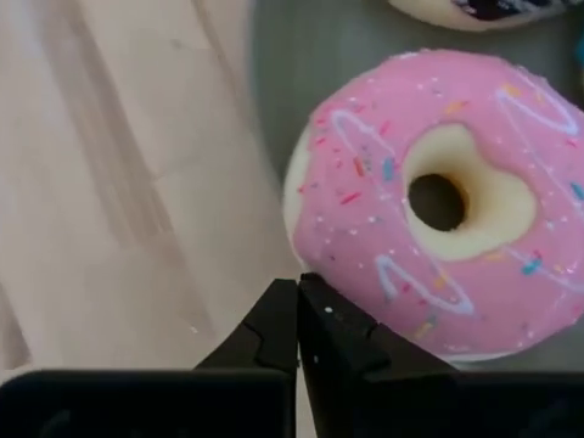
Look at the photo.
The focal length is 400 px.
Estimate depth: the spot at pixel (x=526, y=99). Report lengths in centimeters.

10.2 centimeters

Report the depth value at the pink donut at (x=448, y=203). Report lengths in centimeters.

13.0 centimeters

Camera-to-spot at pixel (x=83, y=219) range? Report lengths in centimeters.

16.7 centimeters

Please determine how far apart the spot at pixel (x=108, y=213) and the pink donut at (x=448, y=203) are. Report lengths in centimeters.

13.4 centimeters

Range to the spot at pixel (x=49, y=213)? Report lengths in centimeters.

16.9 centimeters

